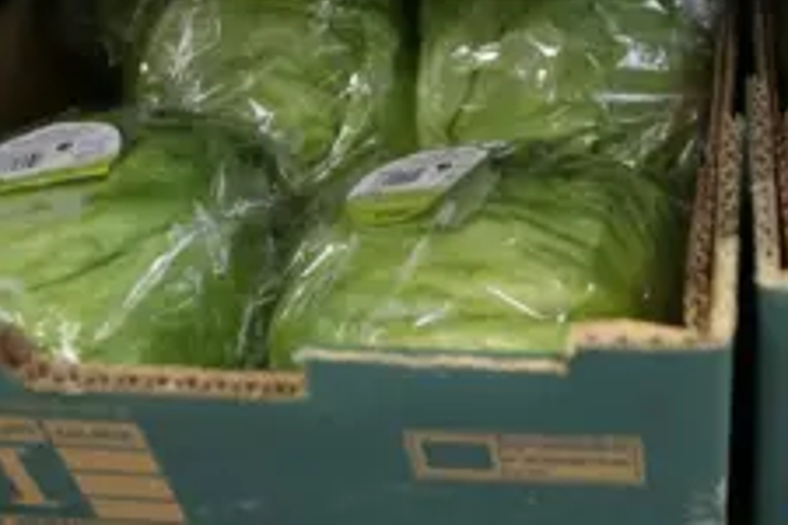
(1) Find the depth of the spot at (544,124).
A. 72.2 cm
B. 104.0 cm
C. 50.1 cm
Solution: B
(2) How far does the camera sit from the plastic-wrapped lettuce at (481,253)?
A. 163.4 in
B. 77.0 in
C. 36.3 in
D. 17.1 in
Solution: C
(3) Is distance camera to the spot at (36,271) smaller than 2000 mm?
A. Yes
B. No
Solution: A
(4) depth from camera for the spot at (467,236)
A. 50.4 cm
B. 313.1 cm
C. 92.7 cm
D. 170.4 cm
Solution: C
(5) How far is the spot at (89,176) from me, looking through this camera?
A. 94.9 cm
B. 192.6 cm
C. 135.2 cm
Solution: A
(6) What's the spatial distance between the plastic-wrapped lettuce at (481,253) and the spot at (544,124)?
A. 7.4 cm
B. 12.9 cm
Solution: B
